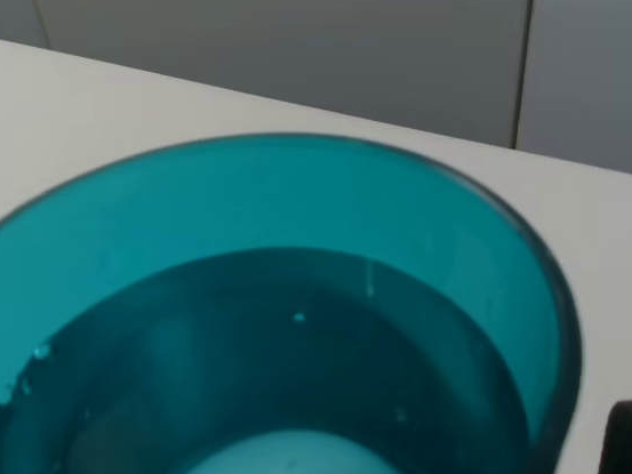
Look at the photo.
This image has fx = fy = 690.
Point (x=292, y=24) has a depth from the camera of 46cm.
Point (x=404, y=48) has a depth from the camera of 43cm.
Point (x=501, y=186) has a depth from the camera of 26cm.
Point (x=236, y=8) has a depth from the camera of 46cm.
Point (x=240, y=7) has a depth from the camera of 46cm.
Point (x=492, y=21) has a depth from the camera of 40cm.
